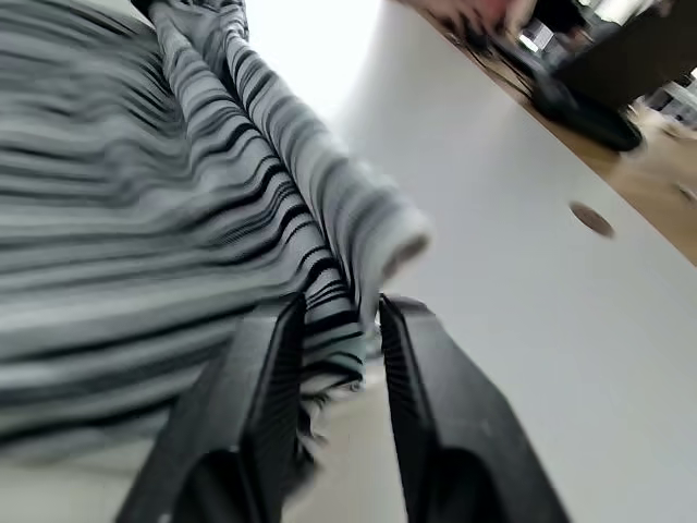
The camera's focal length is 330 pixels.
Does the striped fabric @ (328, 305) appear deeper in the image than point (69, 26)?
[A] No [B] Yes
A
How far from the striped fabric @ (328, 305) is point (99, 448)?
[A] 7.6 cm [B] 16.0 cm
A
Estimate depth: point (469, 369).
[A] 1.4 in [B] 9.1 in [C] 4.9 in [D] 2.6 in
D
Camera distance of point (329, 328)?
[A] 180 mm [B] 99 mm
B
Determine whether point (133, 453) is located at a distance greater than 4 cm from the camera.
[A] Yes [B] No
A
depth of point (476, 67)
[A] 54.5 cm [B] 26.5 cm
A
